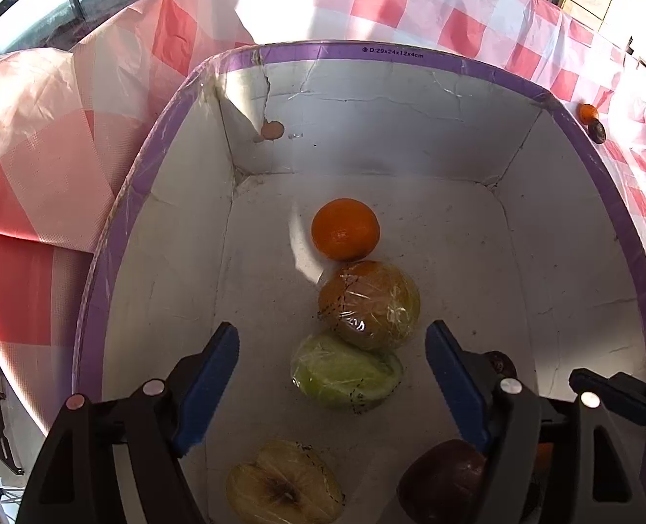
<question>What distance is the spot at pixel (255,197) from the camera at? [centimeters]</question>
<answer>roughly 24.1 cm</answer>
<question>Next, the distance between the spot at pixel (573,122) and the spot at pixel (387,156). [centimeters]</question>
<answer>roughly 15.3 cm</answer>
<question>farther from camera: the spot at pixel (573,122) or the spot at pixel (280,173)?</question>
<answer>the spot at pixel (280,173)</answer>
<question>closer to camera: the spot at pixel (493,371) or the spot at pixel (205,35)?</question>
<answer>the spot at pixel (493,371)</answer>
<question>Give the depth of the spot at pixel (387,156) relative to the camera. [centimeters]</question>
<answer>roughly 23.4 cm</answer>
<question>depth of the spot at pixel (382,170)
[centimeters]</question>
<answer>roughly 24.7 cm</answer>
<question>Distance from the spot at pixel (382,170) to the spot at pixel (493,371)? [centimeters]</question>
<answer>roughly 20.4 cm</answer>
